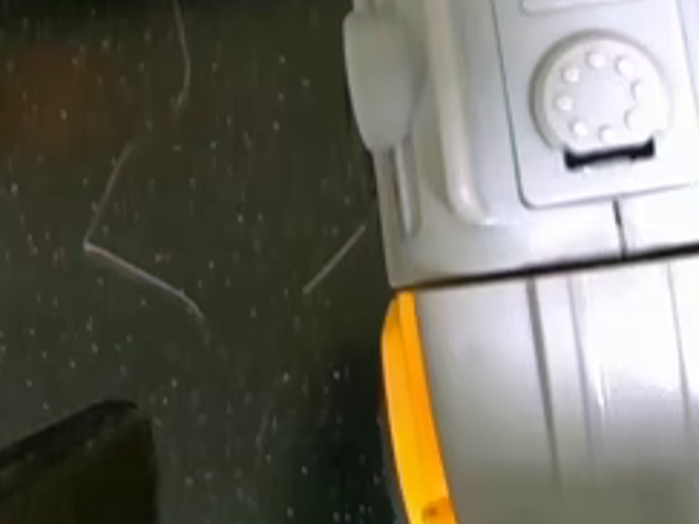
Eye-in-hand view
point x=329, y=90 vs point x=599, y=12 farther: point x=329, y=90
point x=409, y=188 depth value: 9.3 cm
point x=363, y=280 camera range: 15.7 cm
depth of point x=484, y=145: 8.7 cm
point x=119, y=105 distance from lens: 16.7 cm
